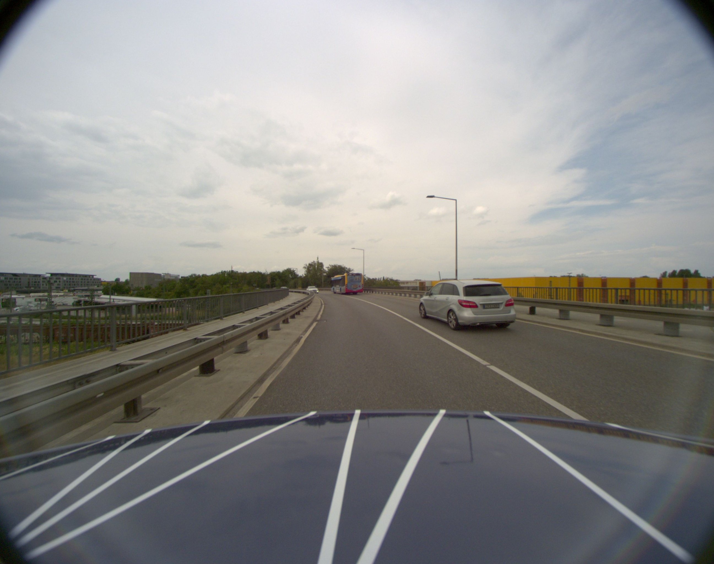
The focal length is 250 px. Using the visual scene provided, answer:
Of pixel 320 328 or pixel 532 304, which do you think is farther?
pixel 320 328

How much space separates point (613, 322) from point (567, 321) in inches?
55.3

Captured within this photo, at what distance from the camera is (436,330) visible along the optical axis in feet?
27.3

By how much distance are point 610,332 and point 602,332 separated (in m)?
0.19

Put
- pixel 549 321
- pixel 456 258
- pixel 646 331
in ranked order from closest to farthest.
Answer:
pixel 646 331
pixel 549 321
pixel 456 258

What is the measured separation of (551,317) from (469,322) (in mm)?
5463

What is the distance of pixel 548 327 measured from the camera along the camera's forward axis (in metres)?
7.93

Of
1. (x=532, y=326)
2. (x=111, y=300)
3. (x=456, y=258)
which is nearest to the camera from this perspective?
(x=532, y=326)

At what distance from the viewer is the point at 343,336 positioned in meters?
7.97

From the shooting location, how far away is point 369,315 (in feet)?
41.9

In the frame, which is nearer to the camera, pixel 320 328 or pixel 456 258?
pixel 320 328

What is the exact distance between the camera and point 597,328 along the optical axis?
728cm

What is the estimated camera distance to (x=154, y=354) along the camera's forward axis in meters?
5.72

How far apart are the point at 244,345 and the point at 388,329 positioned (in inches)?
208

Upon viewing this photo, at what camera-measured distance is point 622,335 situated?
6.31 meters

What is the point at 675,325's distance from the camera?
5288mm

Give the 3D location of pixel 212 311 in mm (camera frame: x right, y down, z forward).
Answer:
(-5446, 1009, 9358)

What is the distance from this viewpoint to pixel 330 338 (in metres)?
7.98

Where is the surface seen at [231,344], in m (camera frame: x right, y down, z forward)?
(-2.20, 1.03, 4.34)

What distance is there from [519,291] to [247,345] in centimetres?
660

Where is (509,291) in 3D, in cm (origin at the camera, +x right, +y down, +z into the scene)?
(382, 17, 634)

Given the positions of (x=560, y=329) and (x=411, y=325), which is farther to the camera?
(x=411, y=325)

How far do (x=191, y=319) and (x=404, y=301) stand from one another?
51.5 ft
